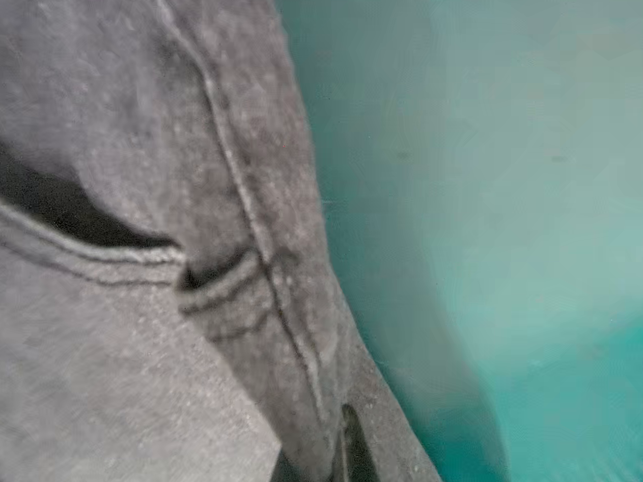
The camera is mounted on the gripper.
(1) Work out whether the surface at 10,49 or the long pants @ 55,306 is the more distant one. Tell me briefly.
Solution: The long pants @ 55,306.
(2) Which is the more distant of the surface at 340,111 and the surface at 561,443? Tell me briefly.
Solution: The surface at 561,443 is the more distant one.
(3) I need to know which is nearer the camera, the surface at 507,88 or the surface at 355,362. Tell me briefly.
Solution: The surface at 507,88, I think.
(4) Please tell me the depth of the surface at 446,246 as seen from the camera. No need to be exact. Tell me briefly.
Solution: 127 millimetres from the camera.
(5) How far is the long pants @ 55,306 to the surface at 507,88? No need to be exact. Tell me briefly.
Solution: roughly 154 millimetres
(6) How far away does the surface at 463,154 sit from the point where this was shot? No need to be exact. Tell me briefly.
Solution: Roughly 117 millimetres from the viewpoint.
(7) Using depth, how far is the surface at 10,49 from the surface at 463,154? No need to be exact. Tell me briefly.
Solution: Approximately 126 millimetres.
